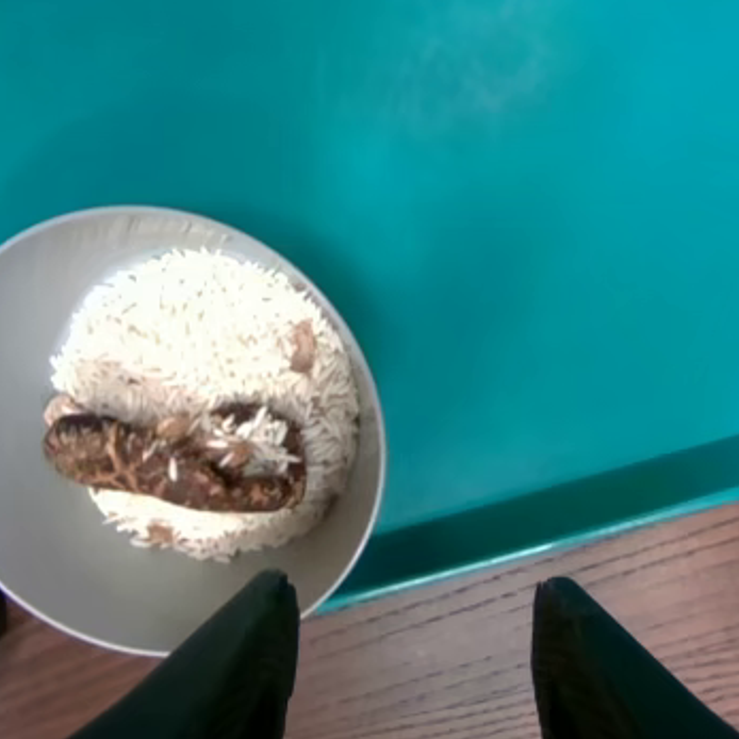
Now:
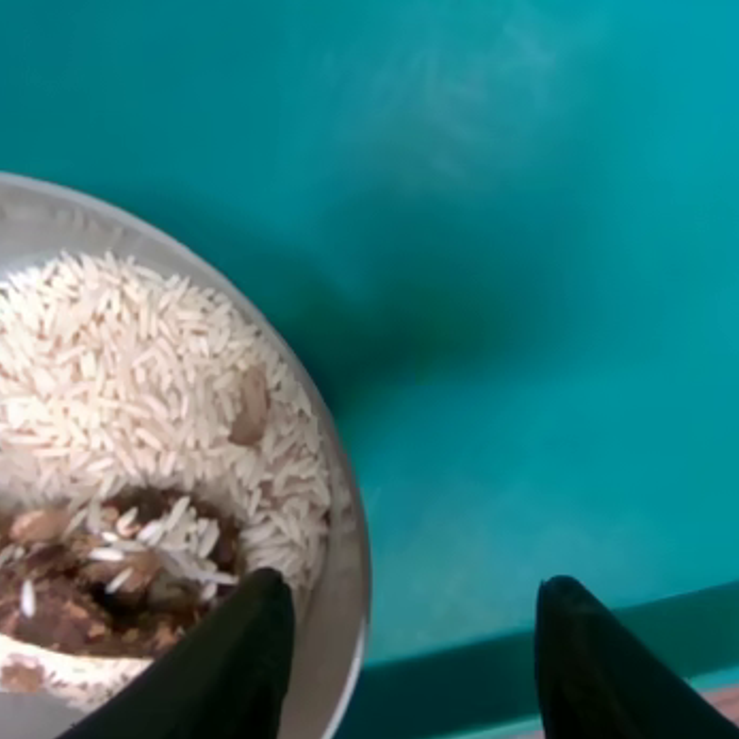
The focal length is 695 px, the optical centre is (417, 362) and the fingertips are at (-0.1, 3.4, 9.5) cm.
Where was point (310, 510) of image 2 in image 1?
[345, 415]
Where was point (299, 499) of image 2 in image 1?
[337, 408]
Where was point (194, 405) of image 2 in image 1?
[266, 348]
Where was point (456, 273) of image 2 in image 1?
[442, 252]
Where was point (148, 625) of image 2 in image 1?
[246, 486]
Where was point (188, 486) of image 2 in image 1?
[264, 401]
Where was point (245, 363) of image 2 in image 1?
[298, 318]
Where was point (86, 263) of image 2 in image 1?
[188, 255]
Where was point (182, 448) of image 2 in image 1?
[259, 376]
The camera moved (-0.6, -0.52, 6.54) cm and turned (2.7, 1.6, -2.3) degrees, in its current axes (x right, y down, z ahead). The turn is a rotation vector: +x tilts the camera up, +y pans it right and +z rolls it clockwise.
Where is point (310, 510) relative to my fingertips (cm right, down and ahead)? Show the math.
In image 1: (345, 415)
Lens distortion: small
Without the rotation = (345, 415) rotated by (-2.7, -1.6, 2.3) degrees = (322, 445)
Disparity in y = 445 - 510 = -65 px
Pixels from centre = 445 - 362 = 83 px
Depth = (focal length * move down - pixels from centre * move ahead) / disparity = (695 * (-0.52) - 83 * 6.54) / (-65) = (-361.4 - 542.82) / (-65) = -904.22 / (-65) = 13.9 cm
Right of the camera = (x - centre x) * depth / focal length = (310 - 417) * 13.9 / 695 = -2.1 cm
Down from the camera = (y - centre y) * depth / focal length = (510 - 362) * 13.9 / 695 = 3.0 cm
Offset = (right, down, depth) - fingertips = (-2.1, 3.0, 13.9) - (-0.1, 3.4, 9.5) = (-2.0, -0.4, 4.4) cm
Between the fingers? no
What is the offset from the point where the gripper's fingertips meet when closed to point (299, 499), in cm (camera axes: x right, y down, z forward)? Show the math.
In image 1: (337, 408)
Lens distortion: small
Without the rotation = (337, 408) rotated by (-2.7, -1.6, 2.3) degrees = (314, 438)
Disparity in y = 438 - 499 = -61 px
Pixels from centre = 438 - 362 = 76 px
Depth = (focal length * move down - pixels from centre * move ahead) / disparity = (695 * (-0.52) - 76 * 6.54) / (-61) = (-361.4 - 497.04) / (-61) = -858.44 / (-61) = 14.1 cm
Right of the camera = (x - centre x) * depth / focal length = (299 - 417) * 14.1 / 695 = -2.4 cm
Down from the camera = (y - centre y) * depth / focal length = (499 - 362) * 14.1 / 695 = 2.8 cm
Offset = (right, down, depth) - fingertips = (-2.4, 2.8, 14.1) - (-0.1, 3.4, 9.5) = (-2.3, -0.6, 4.6) cm
Between the fingers? no
